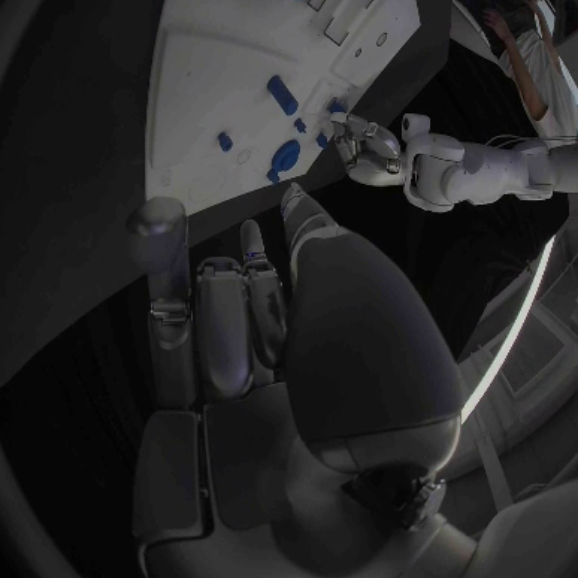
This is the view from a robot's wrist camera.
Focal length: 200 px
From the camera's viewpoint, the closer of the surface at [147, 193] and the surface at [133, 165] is the surface at [133, 165].
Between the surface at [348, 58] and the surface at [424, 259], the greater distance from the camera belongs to the surface at [424, 259].
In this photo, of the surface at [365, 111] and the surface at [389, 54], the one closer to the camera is the surface at [389, 54].
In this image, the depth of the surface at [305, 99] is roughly 234 millimetres.
